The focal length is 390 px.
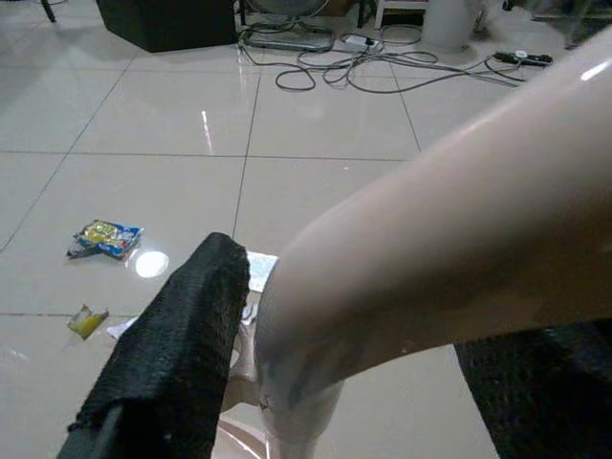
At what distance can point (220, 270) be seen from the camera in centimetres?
7.8

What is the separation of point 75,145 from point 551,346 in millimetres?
1356

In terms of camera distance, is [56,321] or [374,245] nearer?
[374,245]

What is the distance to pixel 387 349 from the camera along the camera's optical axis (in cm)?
6.5

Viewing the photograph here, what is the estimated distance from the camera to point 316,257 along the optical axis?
0.210ft

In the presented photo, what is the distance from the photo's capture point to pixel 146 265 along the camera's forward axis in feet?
2.91

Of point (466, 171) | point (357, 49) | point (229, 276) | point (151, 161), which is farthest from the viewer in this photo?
point (357, 49)

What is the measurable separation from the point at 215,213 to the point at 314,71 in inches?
31.47

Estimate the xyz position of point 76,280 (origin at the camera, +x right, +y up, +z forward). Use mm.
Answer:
(-508, -111, 862)

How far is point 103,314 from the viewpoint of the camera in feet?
2.66

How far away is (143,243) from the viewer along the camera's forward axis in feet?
3.05

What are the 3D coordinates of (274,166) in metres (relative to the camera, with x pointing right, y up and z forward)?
(-0.088, 0.181, 1.110)

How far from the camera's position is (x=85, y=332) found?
78.5 centimetres

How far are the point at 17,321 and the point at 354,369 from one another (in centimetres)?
96.2

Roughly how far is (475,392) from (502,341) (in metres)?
0.02

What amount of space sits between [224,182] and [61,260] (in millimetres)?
430

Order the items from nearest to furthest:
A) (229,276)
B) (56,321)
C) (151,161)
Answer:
(229,276) < (56,321) < (151,161)

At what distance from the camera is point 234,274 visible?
0.08 metres

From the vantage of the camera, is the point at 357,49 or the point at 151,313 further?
the point at 357,49

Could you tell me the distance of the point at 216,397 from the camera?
0.07 meters

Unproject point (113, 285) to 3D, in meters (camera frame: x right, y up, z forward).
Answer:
(-0.423, -0.121, 0.855)

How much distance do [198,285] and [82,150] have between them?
1.28m

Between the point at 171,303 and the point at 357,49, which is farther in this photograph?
the point at 357,49
